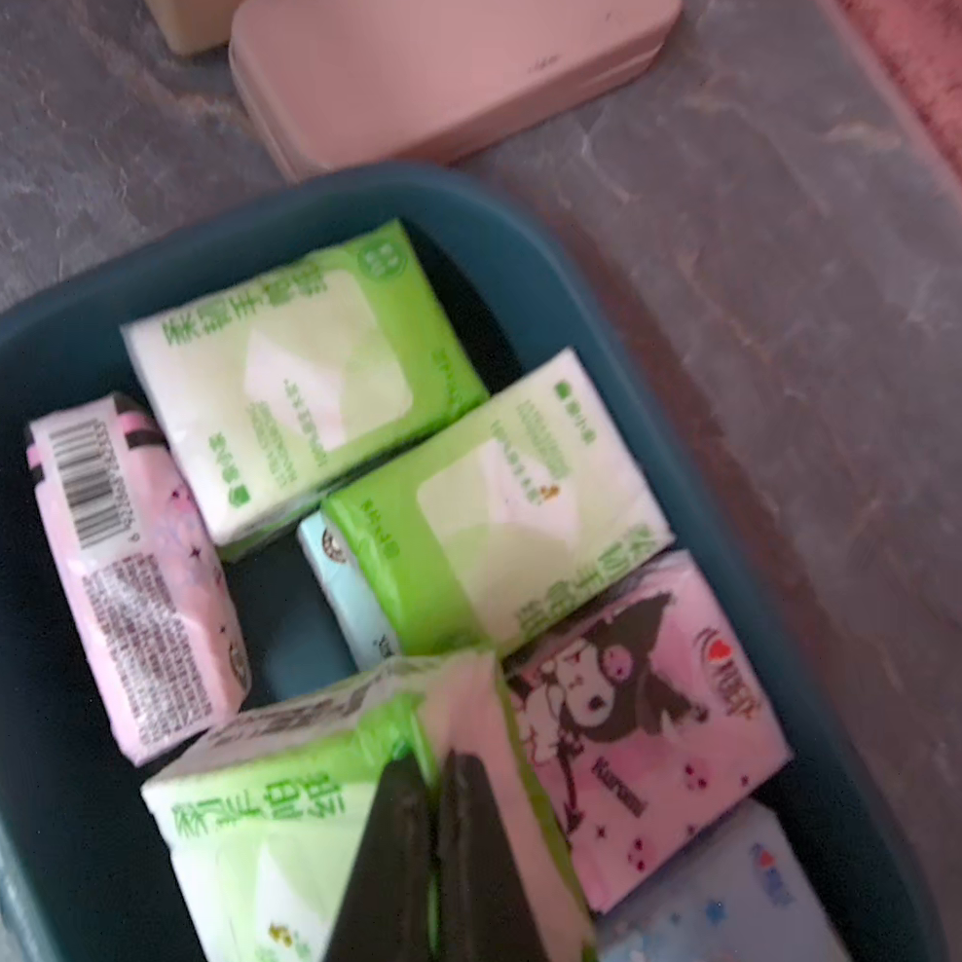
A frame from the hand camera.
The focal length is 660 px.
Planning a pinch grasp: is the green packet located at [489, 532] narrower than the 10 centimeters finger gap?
yes
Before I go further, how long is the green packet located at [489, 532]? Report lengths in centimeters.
7.0 centimeters
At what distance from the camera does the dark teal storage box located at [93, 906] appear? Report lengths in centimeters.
12.7 centimeters
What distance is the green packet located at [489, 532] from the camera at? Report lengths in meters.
0.154 meters
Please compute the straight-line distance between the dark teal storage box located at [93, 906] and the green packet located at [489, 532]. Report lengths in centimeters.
10.5 centimeters
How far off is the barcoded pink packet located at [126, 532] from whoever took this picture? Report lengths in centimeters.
14.3 centimeters
